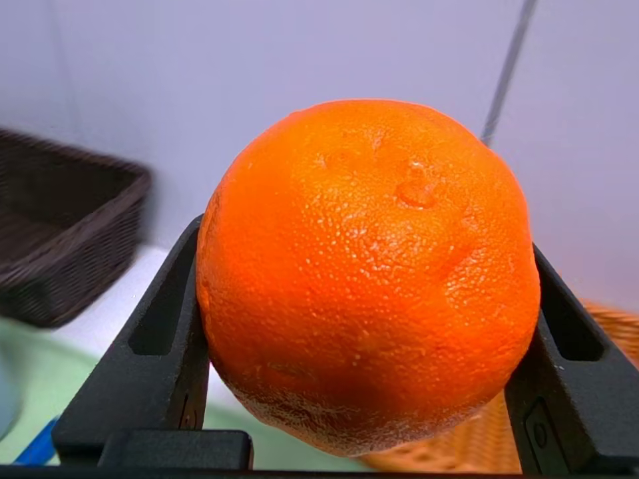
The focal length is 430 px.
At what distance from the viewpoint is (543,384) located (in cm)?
8.5

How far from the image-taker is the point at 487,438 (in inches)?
13.07

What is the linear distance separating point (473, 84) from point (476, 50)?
22 millimetres

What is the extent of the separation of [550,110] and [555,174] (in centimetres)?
4.9

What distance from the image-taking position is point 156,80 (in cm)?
39.8

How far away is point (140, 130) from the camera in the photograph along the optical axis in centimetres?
43.3

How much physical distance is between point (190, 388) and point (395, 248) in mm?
49

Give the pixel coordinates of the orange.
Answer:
(369, 273)

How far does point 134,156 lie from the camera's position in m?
0.455

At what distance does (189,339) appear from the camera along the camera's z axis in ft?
0.281

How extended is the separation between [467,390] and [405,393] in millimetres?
12

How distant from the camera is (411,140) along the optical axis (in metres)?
0.081

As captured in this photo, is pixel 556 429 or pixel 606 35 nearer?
pixel 556 429

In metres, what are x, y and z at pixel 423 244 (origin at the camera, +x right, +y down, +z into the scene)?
(0.017, 0.001, 0.070)

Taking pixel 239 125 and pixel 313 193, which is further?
pixel 239 125

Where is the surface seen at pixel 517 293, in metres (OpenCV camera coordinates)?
(0.035, 0.010, 0.077)

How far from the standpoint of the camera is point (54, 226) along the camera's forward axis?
0.521 metres

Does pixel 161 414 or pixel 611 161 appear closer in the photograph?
pixel 161 414
